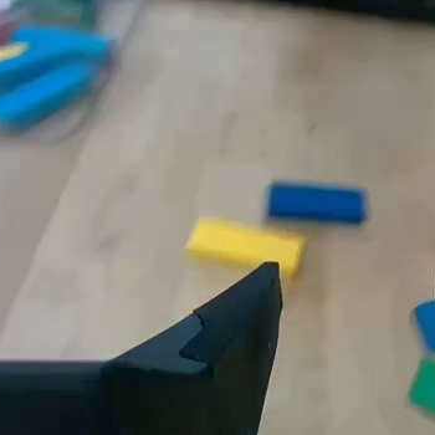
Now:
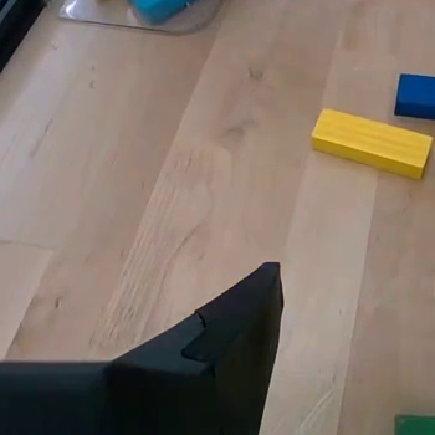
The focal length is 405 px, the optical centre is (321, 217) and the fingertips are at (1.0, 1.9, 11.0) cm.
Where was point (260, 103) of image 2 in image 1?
[133, 213]
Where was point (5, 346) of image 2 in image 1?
out of view
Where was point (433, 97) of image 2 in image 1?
[300, 201]
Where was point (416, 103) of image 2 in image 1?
[287, 206]
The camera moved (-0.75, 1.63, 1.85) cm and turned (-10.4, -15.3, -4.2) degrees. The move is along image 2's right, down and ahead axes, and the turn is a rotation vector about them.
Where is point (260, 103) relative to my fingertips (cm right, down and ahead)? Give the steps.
Same point in image 1: (133, 213)
Lens distortion: small
Without the rotation = (133, 213) rotated by (10.4, 15.3, 4.2) degrees = (254, 132)
Parallax in y = 132 - 103 = 29 px
Pixels from centre = 132 - 217 = -85 px
Depth = (focal length · move down - pixels from centre · move ahead) / parallax = (405 · 1.63 - (-85) · 1.85) / 29 = (660.15 - (-157.25)) / 29 = 817.4 / 29 = 28.2 cm
Right of the camera = (x - centre x) · depth / focal length = (260 - 321) · 28.2 / 405 = -4.2 cm
Down from the camera = (y - centre y) · depth / focal length = (103 - 217) · 28.2 / 405 = -7.9 cm
From the fingertips = (right, down, depth) - fingertips = (-4.2, -7.9, 28.2) - (1.0, 1.9, 11.0) = (-5.2, -9.8, 17.2) cm
Between the fingers? no
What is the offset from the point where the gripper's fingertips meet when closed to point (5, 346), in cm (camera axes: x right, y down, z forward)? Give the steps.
Same point in image 1: out of view, so can't triangulate
Depth by eye ≈ 22.2 cm
Right of the camera ≈ -17.6 cm
Down from the camera ≈ 7.2 cm
From the fingertips = (right, down, depth) - fingertips = (-17.6, 7.2, 22.2) - (1.0, 1.9, 11.0) = (-18.6, 5.3, 11.2) cm
Between the fingers? no
